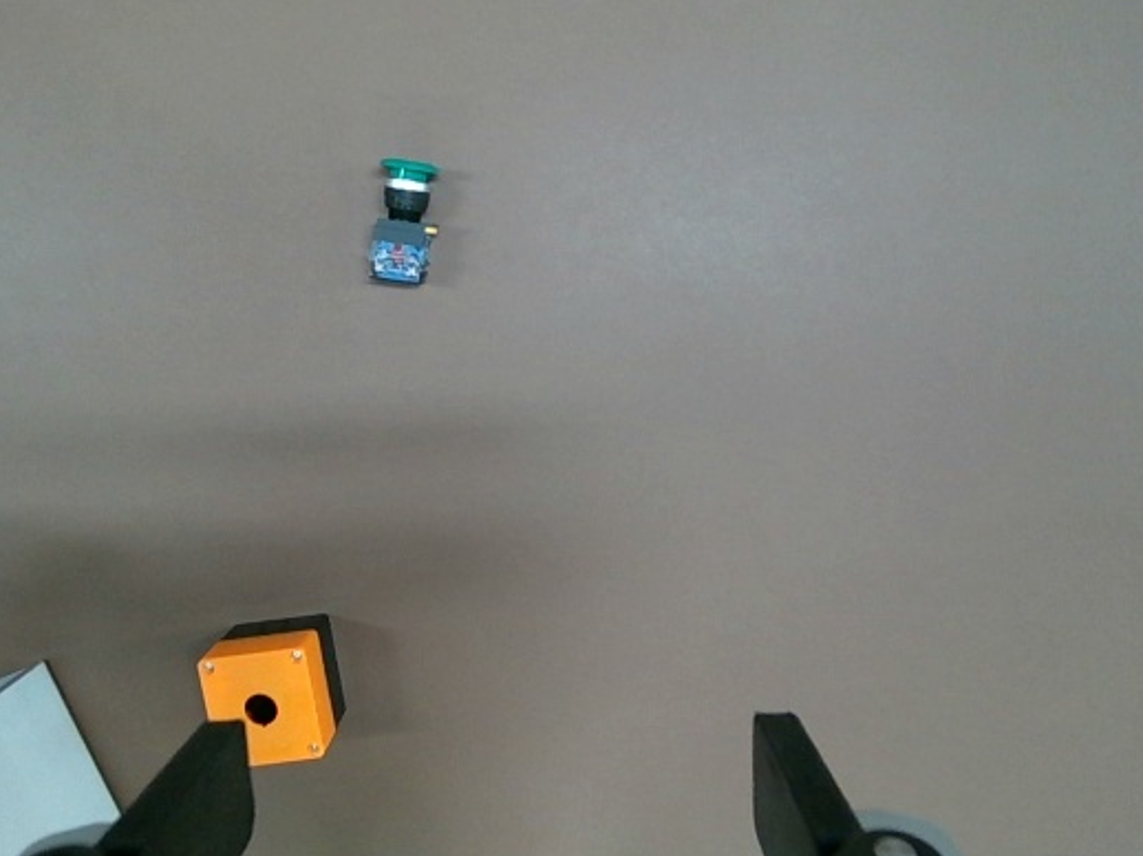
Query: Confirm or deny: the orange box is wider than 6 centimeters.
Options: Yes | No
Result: Yes
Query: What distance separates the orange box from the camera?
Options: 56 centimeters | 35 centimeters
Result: 56 centimeters
